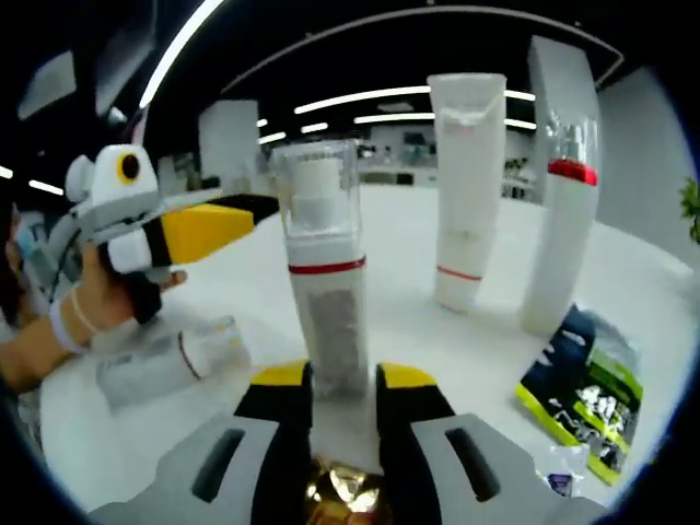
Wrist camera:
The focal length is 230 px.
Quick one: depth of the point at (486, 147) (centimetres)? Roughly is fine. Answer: It's about 12 centimetres away.
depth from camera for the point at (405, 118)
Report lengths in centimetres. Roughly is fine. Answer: It's about 407 centimetres away.
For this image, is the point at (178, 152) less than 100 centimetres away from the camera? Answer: Nope
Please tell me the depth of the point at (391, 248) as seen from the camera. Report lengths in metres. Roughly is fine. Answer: Maybe 0.31 metres.
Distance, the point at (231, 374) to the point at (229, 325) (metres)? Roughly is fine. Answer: roughly 0.03 metres
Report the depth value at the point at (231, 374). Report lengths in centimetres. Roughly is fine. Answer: Looks like 13 centimetres.
